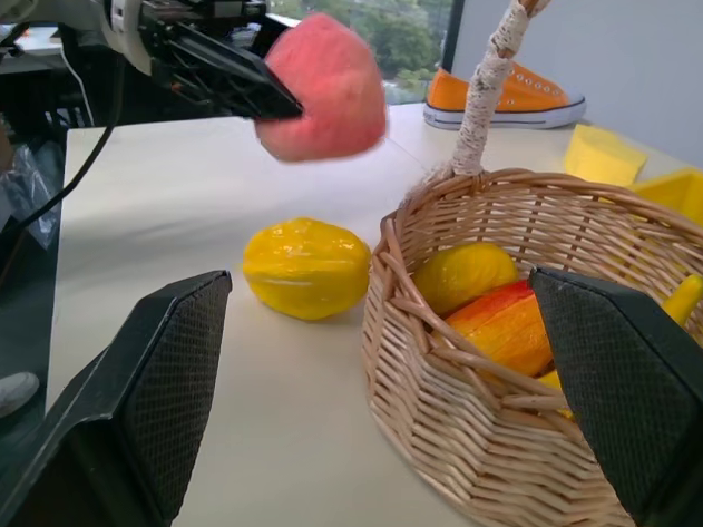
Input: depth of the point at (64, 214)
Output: It's about 0.396 metres away.
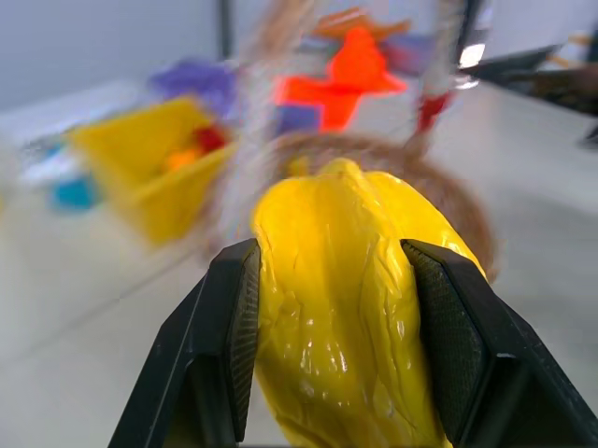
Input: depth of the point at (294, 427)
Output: It's about 0.083 metres away.
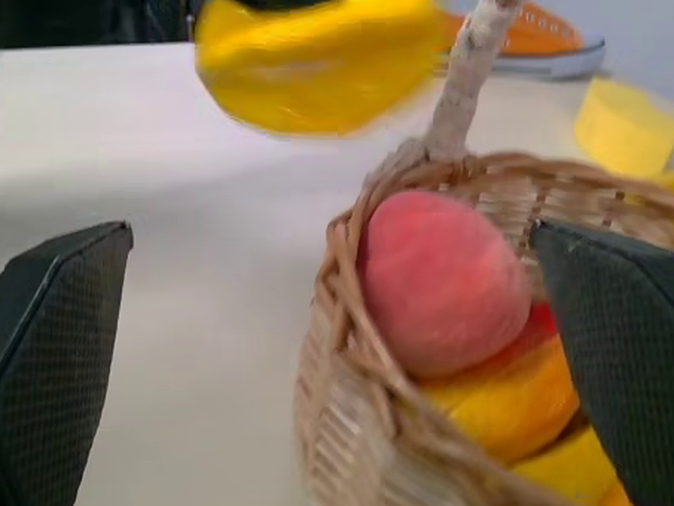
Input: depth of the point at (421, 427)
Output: It's about 0.170 metres away.
